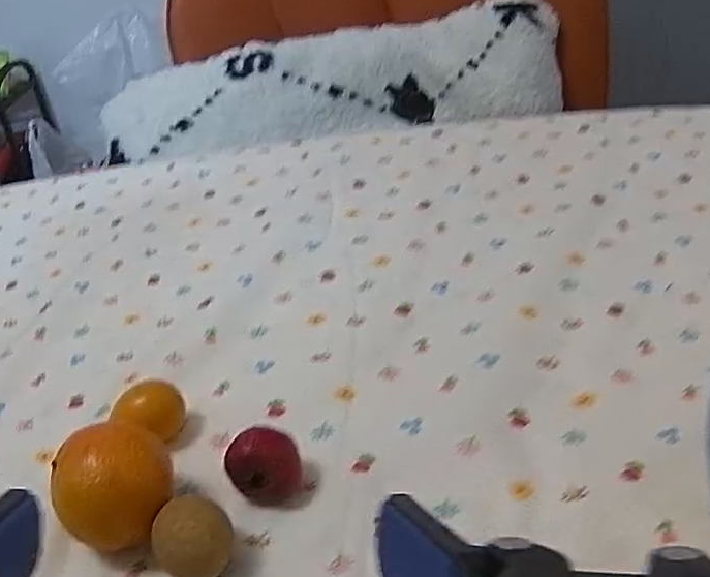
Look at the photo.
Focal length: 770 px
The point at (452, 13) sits 78.2 centimeters from the camera.
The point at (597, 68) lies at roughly 77.2 centimeters from the camera.
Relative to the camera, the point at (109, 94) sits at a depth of 161.9 centimeters.
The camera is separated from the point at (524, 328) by 29.5 centimeters.
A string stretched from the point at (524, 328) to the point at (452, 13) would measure 57.6 centimeters.
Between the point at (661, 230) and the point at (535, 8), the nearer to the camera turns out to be the point at (661, 230).
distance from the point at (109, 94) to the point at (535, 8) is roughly 114.5 centimeters
